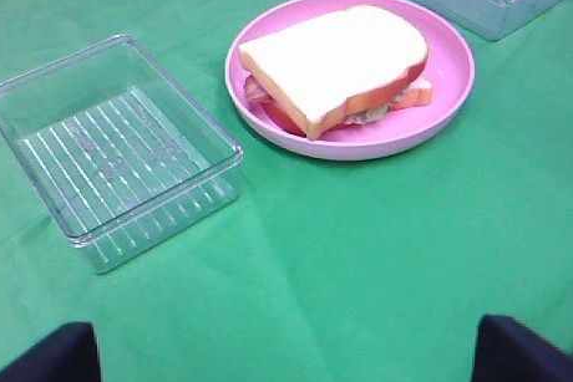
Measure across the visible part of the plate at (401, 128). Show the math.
Physical span ~ 20.6 cm
Opposite edges: (226, 75), (473, 75)
Span in the image = 473 - 226 = 247 px
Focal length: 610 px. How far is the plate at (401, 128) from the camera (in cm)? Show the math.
Depth = focal length * physical span / span in the image = 610 * 20.6 / 247 = 50.9 cm
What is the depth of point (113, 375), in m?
0.382
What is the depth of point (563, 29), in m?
0.589
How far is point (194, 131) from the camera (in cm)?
49.2
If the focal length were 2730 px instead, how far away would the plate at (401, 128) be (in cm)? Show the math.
Depth = focal length * physical span / span in the image = 2730 * 20.6 / 247 = 227.7 cm
